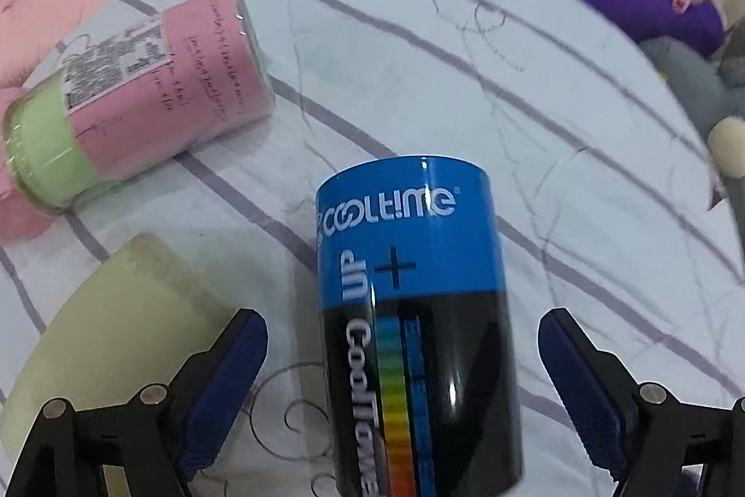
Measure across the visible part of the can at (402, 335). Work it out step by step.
True size ≈ 5.5 cm
Edges: (323, 342), (509, 326)
Size in pixels = √((509 − 323)² + (342 − 326)²) = 187 px
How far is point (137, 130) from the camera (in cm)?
13.5
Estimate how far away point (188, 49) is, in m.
0.129
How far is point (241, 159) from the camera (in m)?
0.178
